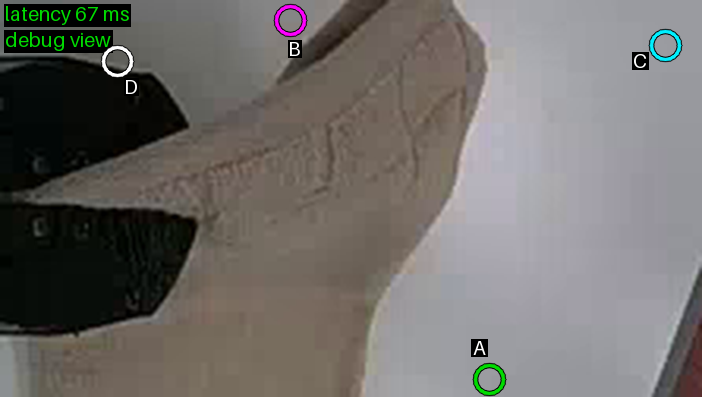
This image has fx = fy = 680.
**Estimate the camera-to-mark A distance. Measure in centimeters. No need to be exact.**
about 50 centimetres

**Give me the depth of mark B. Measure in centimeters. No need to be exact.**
about 29 centimetres

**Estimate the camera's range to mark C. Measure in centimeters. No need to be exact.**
about 40 centimetres

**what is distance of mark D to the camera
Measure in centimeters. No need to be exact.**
about 26 centimetres

